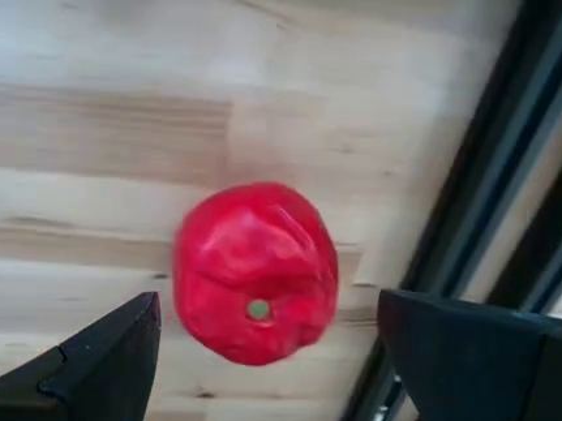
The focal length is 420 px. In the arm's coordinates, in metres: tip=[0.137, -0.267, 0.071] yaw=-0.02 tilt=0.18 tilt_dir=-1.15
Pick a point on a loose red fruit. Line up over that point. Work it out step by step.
Loose red fruit: at (256, 271)
Going straight down, the gripper lands at: (259, 249)
Gap right in the picture ≈ -0.001 m
Gap up in the picture ≈ -0.007 m
Picture right, in the arm's axes = (cos(yaw), sin(yaw)) = (cos(-0.02), sin(-0.02)) = (1.000, -0.020)
Picture up, in the arm's axes = (-sin(yaw), cos(yaw)) = (0.020, 1.000)
Move = gap right × picture right + gap up × picture up = -0.001 × (1.000, -0.020) + (-0.007) × (0.020, 1.000) = (-0.001, -0.007) m
Target = tip + move = (0.137, -0.267) + (-0.001, -0.007) = (0.136, -0.274) m
Length of the move = √((-0.001)² + (-0.007)²) = 0.007 m
Lined up before the move (within 0.02 m)? 0.007 < 0.02, so yes
